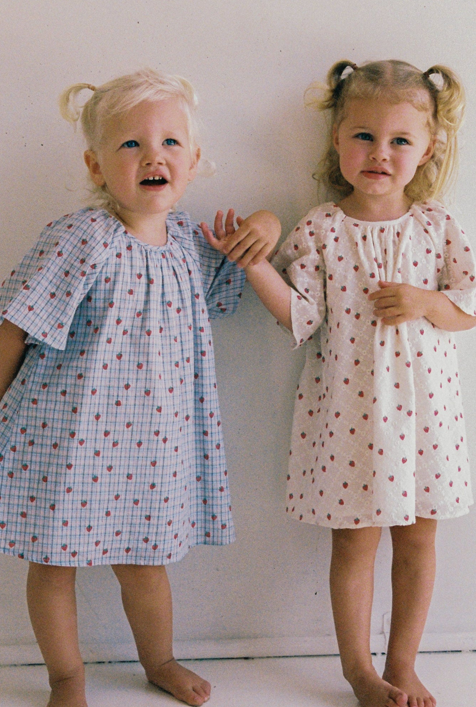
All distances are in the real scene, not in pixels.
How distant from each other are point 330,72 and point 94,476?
2.37 feet

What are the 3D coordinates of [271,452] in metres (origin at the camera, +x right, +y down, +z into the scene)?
(0.06, 0.17, 1.45)

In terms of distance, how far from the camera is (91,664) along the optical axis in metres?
1.46

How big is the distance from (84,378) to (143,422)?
11 cm

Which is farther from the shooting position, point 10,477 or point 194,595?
point 194,595

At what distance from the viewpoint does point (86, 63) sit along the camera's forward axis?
1324mm

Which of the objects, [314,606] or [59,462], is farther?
[314,606]

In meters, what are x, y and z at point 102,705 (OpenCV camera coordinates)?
(-0.21, 0.53, 1.33)

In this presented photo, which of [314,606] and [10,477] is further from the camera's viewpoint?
[314,606]

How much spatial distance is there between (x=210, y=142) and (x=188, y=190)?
0.09 m

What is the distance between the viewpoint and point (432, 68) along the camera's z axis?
50.7 inches

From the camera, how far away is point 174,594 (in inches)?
57.8

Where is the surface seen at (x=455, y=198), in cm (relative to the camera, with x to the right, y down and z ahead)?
(37, -26, 140)

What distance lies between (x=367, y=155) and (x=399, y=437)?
17.0 inches

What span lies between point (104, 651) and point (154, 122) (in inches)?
34.7

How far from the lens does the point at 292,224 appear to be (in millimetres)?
1399

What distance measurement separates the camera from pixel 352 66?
4.25ft

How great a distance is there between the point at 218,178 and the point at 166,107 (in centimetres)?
19

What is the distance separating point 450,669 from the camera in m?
1.43

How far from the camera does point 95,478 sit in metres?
1.24

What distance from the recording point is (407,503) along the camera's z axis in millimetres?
1261
